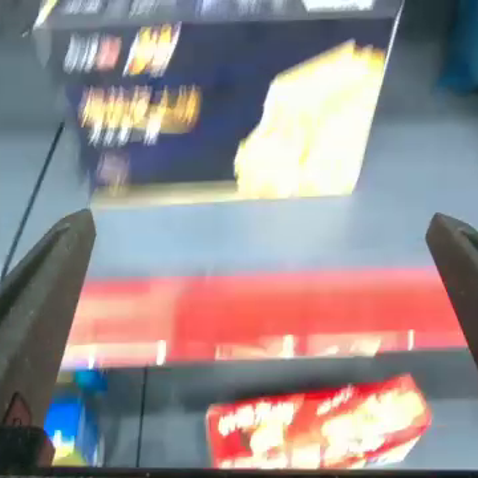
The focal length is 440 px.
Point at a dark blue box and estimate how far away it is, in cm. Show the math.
Position in the image: (223, 113)
Opposite edges: (69, 102), (377, 102)
Span in the image = 377 - 69 = 308 px
Real span ≈ 15.2 cm
Depth = focal length * real span / span in the image = 440 * 15.2 / 308 = 21.7 cm
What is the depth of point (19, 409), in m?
0.08
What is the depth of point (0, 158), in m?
0.29
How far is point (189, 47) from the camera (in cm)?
19.4
